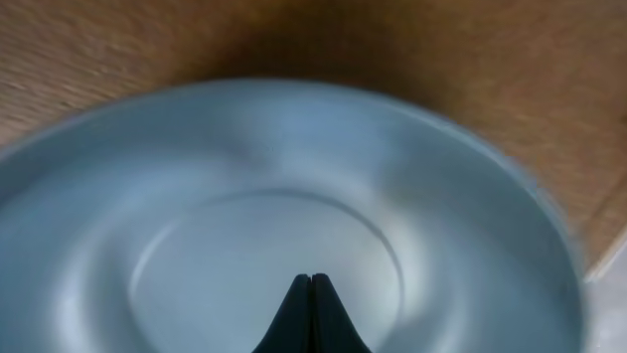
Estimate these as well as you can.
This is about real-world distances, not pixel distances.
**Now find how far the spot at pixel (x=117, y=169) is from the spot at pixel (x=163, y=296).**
0.056 m

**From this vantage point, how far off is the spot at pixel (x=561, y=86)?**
0.118 m

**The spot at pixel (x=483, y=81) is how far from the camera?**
0.114 m

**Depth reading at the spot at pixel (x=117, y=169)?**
0.108 m

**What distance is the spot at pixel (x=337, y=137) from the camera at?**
0.113 m

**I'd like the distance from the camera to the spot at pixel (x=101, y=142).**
0.104 m

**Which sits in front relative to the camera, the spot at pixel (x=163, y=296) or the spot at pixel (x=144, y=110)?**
the spot at pixel (x=144, y=110)

